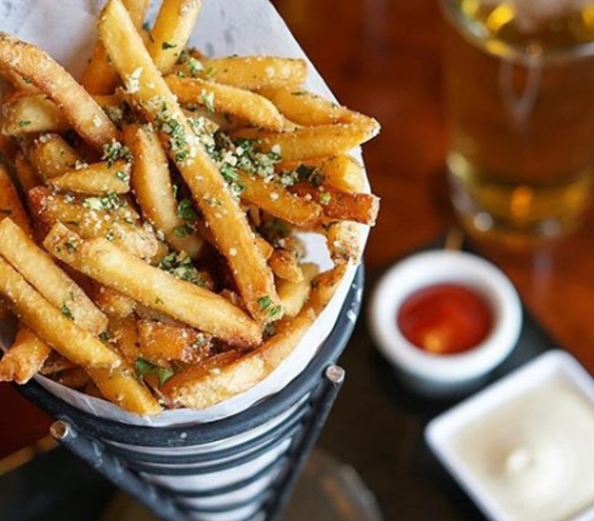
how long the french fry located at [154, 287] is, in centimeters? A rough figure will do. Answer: Approx. 7 cm
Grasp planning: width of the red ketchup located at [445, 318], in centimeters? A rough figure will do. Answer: Approx. 4 cm
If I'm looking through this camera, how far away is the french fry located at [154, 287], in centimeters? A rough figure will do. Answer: Approx. 50 cm
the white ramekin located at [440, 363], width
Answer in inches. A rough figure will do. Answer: Approx. 3 in
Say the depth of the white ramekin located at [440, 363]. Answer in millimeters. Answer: Approx. 701 mm
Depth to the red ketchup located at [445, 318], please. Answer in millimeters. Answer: Approx. 730 mm
